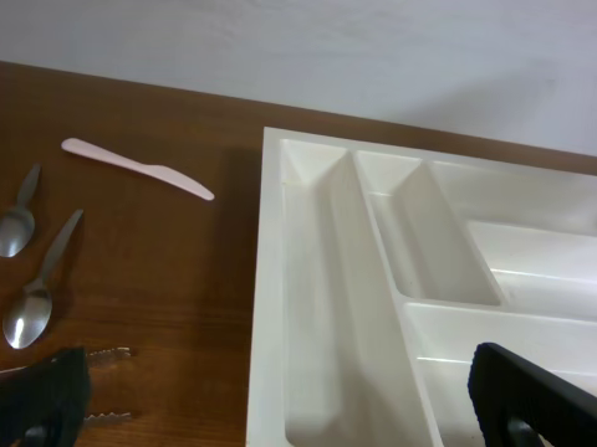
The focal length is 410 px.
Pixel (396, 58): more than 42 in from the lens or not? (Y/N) N
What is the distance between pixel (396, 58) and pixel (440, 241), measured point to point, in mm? The distance is about 321 mm.
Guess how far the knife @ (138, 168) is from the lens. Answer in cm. Its depth is about 40.4 cm.
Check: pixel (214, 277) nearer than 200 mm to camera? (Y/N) N
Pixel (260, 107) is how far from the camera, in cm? Roughly 57.6 cm.
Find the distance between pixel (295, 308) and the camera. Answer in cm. Somewhere near 31.1 cm.
